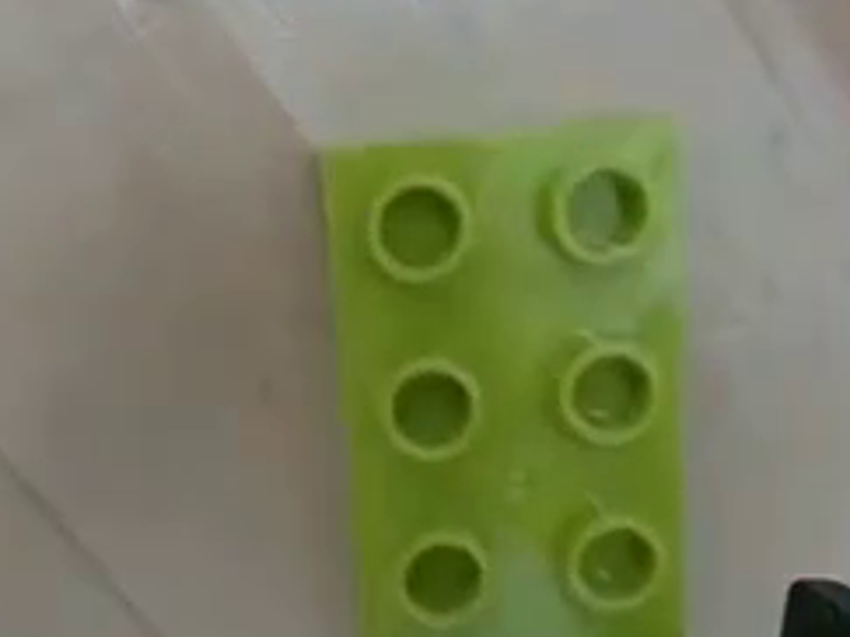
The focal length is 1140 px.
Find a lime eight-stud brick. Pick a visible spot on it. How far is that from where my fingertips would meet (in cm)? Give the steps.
Where the fingertips would meet: pixel (392, 620), depth ≈ 10.9 cm
Lime eight-stud brick: pixel (508, 446), depth ≈ 10.6 cm
Ahead = object depth - fingertip depth = 10.6 - 10.9 = -0.3 cm
Right of the fingertips ≈ 1.1 cm
Down from the fingertips ≈ -1.7 cm
Straight-line distance = sqrt(ahead^2 + right^2 + down^2) = sqrt((-0.3)^2 + 1.1^2 + (-1.7)^2) = 2.0 cm
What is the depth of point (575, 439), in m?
0.106
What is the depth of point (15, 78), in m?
0.109
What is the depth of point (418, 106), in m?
0.109
